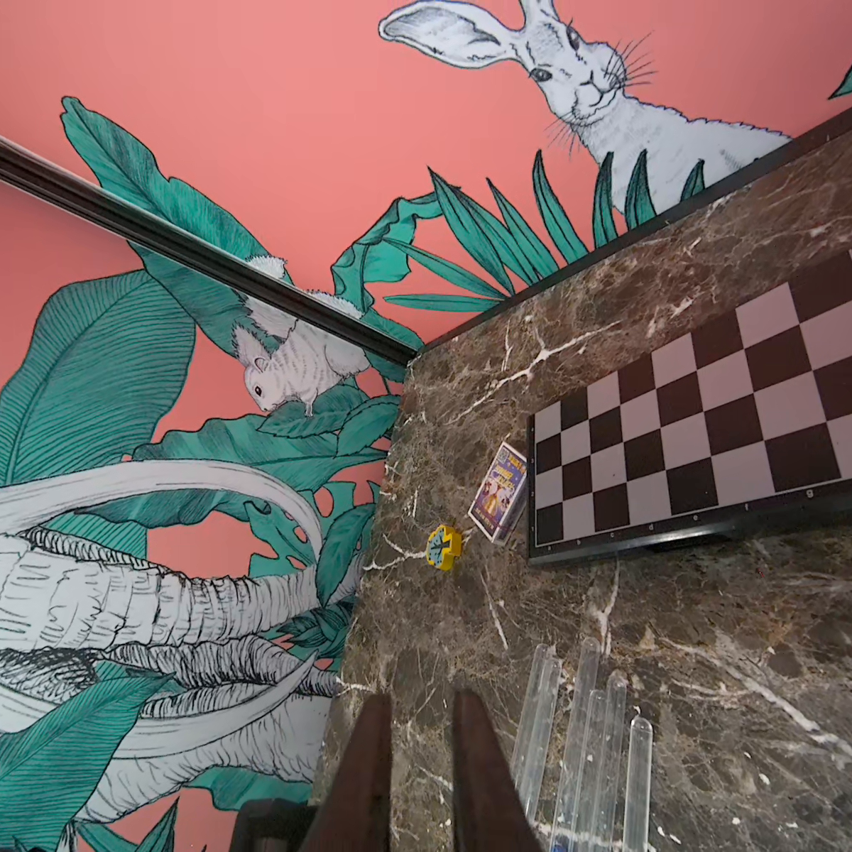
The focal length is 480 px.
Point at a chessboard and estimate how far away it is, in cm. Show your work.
Position in the image: (784, 418)
Endpoints: (720, 315), (758, 532)
Span in the image = √((758 - 720)² + (532 - 315)²) = 220 px
Actual span ≈ 14.4 cm
Depth = focal length · actual span / span in the image = 480 · 14.4 / 220 = 31.4 cm
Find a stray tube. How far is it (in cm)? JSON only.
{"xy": [642, 735], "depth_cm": 32.7}
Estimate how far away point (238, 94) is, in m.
0.488
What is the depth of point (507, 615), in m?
0.473
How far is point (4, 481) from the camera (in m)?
0.603
